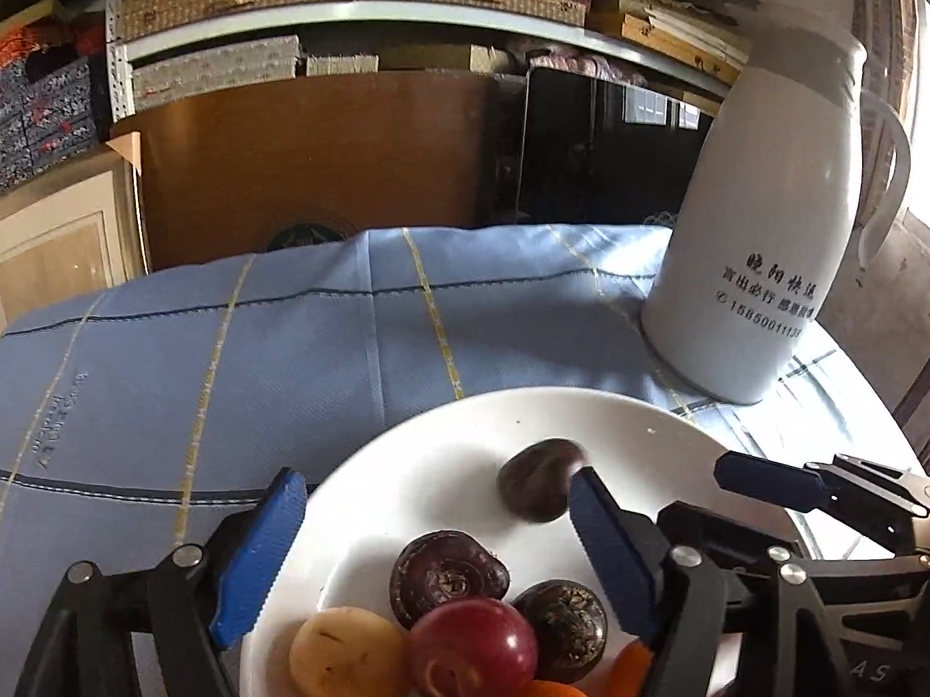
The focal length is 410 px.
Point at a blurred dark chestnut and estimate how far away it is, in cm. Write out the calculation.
Location: (537, 476)
Opposite edges: (519, 519), (557, 437)
Apparent size = sqrt((557 - 519)**2 + (519 - 437)**2) = 90 px
Actual size ~ 4.1 cm
Depth = focal length * actual size / apparent size = 410 * 4.1 / 90 = 18.7 cm
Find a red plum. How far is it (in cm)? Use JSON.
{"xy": [472, 653], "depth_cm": 9.5}
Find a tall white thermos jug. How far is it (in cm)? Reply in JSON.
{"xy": [769, 222], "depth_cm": 17.9}
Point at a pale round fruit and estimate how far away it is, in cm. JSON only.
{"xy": [346, 658], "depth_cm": 10.1}
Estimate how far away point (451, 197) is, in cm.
92.7
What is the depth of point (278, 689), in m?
0.098
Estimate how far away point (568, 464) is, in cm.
17.3
